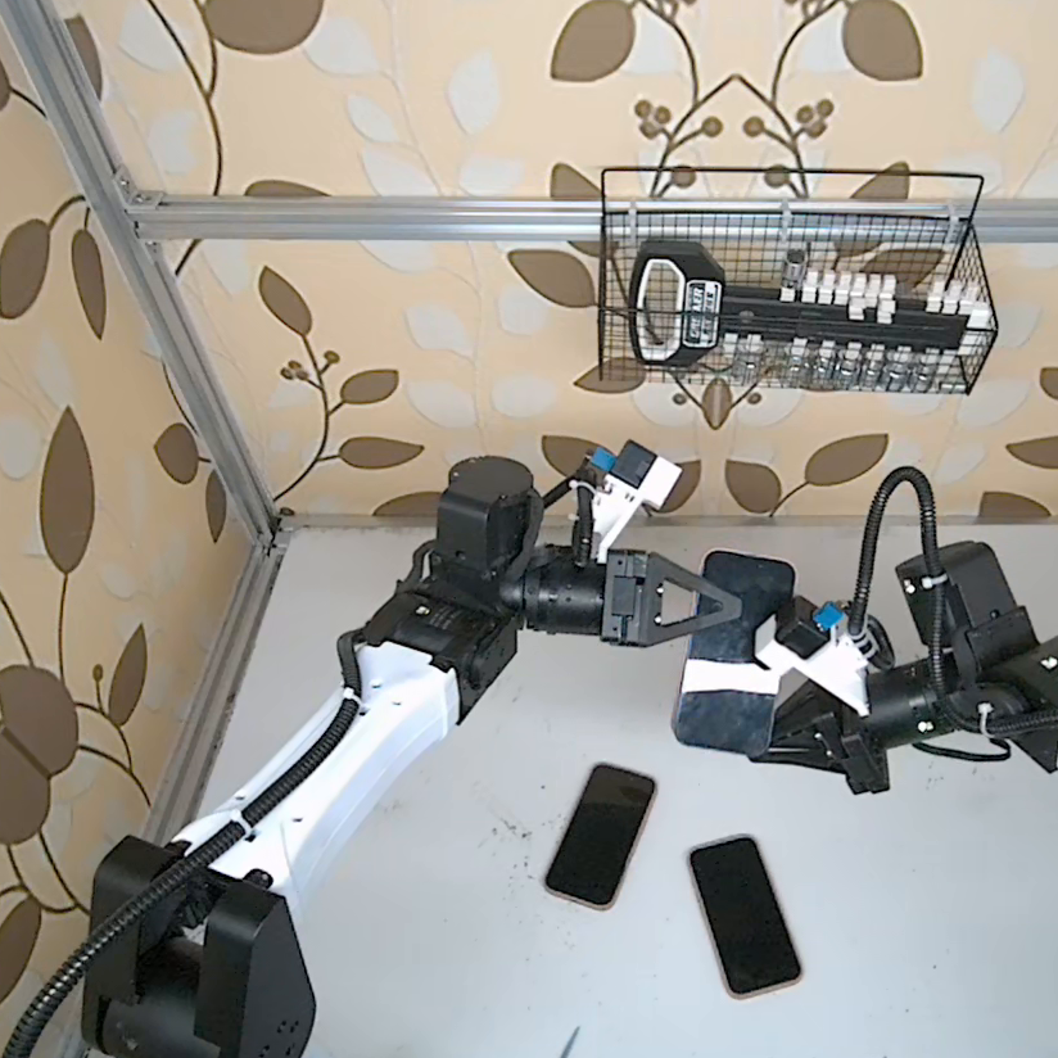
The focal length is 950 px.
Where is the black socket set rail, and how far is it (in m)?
(685, 310), 0.852 m
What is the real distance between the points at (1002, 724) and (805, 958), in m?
0.387
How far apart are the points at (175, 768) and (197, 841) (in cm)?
67.8
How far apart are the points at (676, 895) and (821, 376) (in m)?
0.516
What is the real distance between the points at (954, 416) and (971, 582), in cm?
58.1
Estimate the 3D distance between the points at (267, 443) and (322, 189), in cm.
35.9
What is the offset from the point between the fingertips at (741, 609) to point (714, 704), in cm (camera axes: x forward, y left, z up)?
0.3, 1.9, -6.9
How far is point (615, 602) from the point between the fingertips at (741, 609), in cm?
10.1
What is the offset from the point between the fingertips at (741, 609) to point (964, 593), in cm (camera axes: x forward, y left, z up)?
-6.8, -14.0, 0.9
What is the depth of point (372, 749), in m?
0.521
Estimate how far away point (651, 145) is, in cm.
89.2
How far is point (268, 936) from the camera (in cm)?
43.4
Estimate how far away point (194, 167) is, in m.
0.916
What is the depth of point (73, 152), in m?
0.871
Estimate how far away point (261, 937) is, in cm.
42.8
